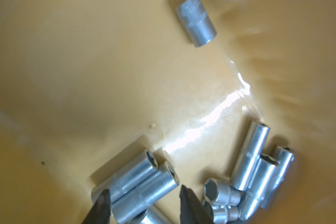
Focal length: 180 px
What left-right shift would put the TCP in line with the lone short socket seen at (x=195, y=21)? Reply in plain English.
For the lone short socket seen at (x=195, y=21): 1.1 inches right.
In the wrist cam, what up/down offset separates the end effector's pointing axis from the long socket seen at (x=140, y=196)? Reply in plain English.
Just 0.9 inches down.
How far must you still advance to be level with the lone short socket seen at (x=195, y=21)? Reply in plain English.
1.7 inches forward.
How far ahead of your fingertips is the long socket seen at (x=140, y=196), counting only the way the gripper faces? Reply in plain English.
That'd be 0.6 inches.
